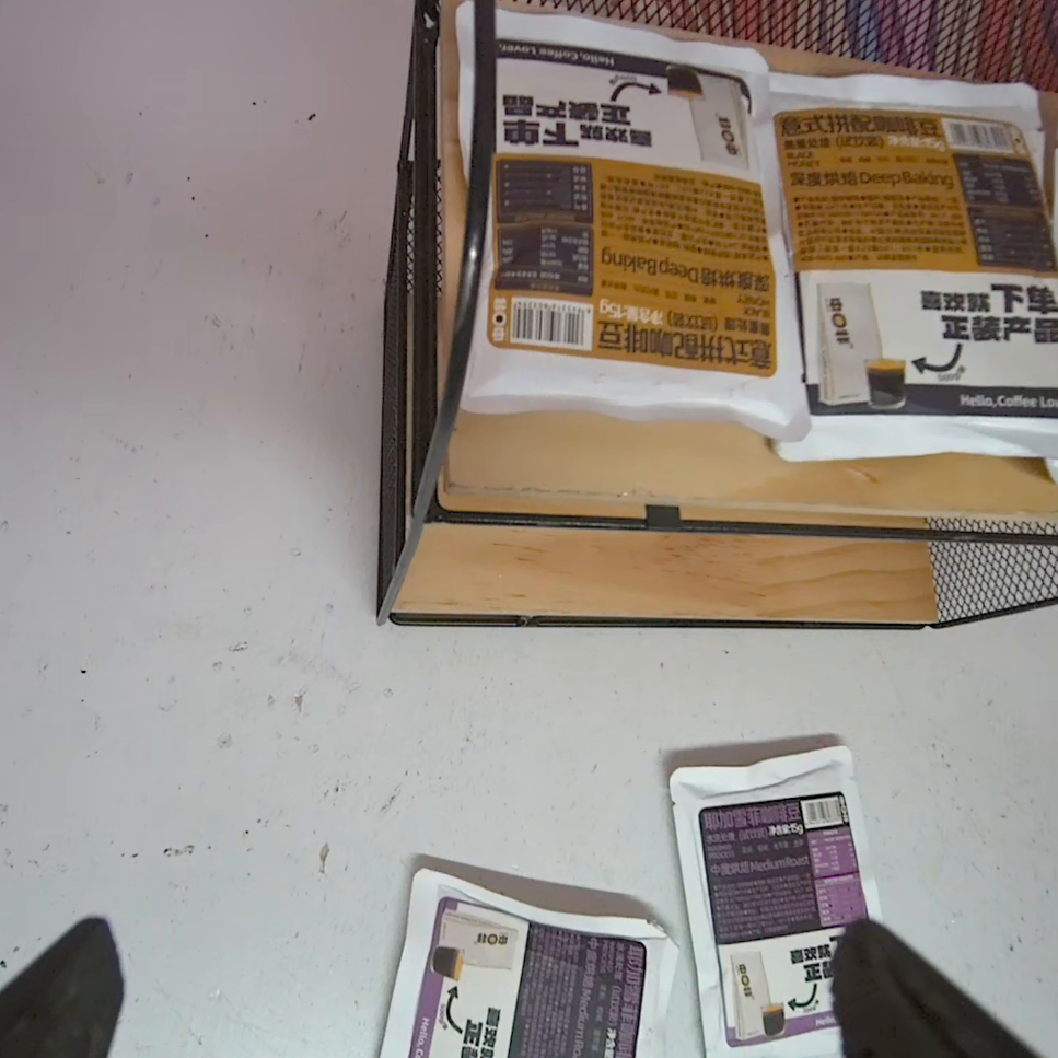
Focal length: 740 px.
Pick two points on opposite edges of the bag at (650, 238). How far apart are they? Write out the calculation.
Physical span ≈ 11.3 cm
Opposite edges: (634, 420), (668, 38)
Apparent span = √((668 − 634)² + (420 − 38)²) = 384 px
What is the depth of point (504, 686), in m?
0.348
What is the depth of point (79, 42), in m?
0.385
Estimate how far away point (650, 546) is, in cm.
35.9
